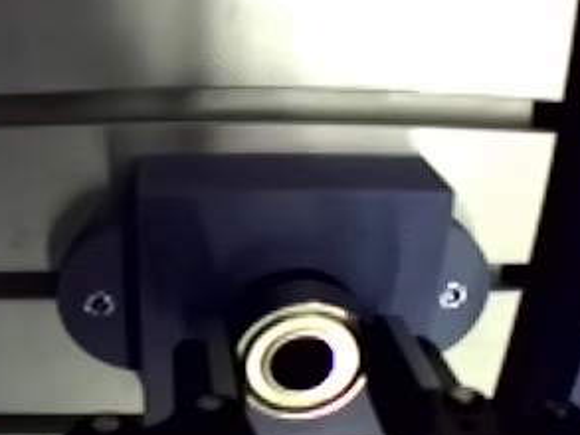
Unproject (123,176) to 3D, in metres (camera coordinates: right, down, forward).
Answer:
(-0.042, -0.010, 0.189)

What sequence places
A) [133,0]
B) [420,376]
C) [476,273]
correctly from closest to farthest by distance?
[420,376]
[133,0]
[476,273]

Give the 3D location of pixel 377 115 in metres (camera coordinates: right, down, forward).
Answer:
(0.023, -0.027, 0.199)

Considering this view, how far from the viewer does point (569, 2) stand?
18.8 cm

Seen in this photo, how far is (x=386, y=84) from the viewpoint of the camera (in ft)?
0.622

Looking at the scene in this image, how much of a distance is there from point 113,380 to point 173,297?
53mm

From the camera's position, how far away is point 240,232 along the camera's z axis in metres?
0.173

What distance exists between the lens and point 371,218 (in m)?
0.177

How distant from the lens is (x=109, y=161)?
0.187 metres

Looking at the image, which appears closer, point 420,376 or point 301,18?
point 420,376

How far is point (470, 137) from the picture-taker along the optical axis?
20.0 cm

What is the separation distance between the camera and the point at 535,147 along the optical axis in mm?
204

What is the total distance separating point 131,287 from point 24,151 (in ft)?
0.144

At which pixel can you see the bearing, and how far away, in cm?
[305,356], 18.2 cm

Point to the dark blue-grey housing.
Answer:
[270,220]

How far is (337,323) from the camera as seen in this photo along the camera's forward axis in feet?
0.570

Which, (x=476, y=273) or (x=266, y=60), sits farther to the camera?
(x=476, y=273)

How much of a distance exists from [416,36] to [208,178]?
0.209 feet
